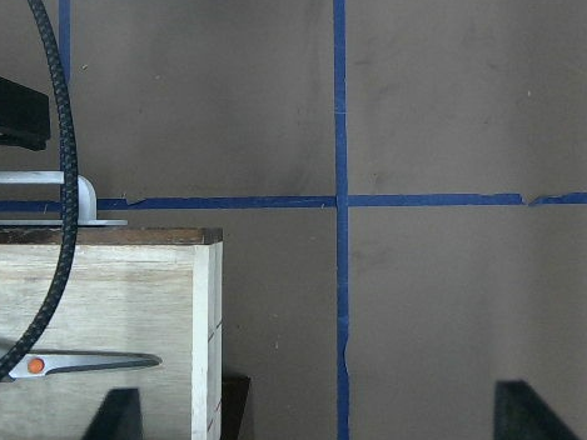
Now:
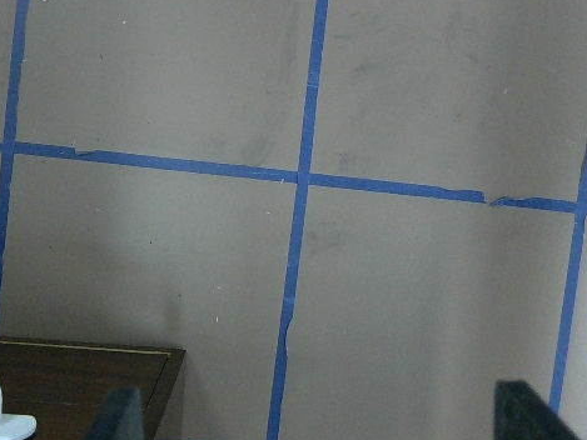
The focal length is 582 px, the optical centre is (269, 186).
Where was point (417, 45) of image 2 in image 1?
[436, 61]
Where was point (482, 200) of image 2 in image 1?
[520, 202]
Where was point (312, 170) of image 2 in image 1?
[350, 192]
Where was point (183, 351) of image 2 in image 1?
[248, 380]
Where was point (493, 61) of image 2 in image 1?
[513, 66]
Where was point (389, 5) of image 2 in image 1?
[404, 27]
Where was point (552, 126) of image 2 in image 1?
[581, 121]
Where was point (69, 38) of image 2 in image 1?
[109, 98]
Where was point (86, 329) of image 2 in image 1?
hidden
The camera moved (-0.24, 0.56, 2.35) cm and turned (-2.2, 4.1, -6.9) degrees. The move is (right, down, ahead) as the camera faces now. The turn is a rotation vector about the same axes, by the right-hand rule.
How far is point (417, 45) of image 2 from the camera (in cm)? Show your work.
In image 1: (436, 61)
Lens distortion: small
Corrected for the turn = (436, 61) rotated by (2.2, -4.1, 6.9) degrees = (408, 58)
Shift in y = 58 - 45 = 13 px
Pixels from centre = 58 - 186 = -128 px
Depth = (focal length * move down - pixels from centre * move ahead) / shift = (582 * 0.56 - (-128) * 2.35) / 13 = (325.92 - (-300.8)) / 13 = 626.72 / 13 = 48.2 cm
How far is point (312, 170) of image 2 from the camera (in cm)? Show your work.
In image 1: (350, 192)
Lens distortion: small
Corrected for the turn = (350, 192) rotated by (2.2, -4.1, 6.9) degrees = (308, 177)
Shift in y = 177 - 170 = 7 px, too small to triangulate
Depth: about 48.6 cm
